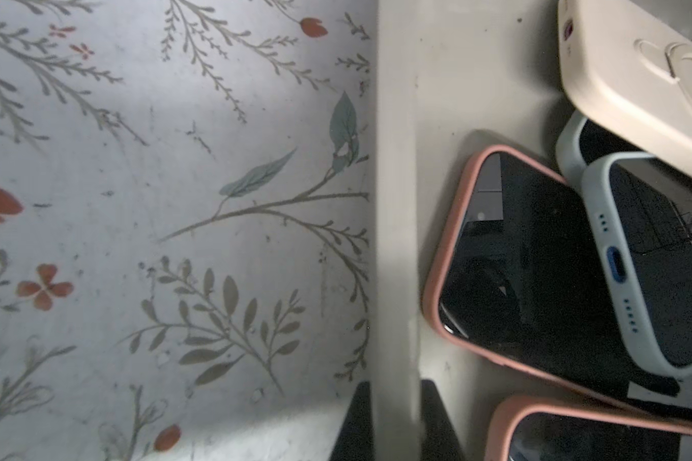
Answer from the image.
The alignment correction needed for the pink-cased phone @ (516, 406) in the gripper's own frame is 4.1 centimeters right and 1.8 centimeters down.
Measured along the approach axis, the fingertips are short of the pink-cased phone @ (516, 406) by 1.0 centimeters.
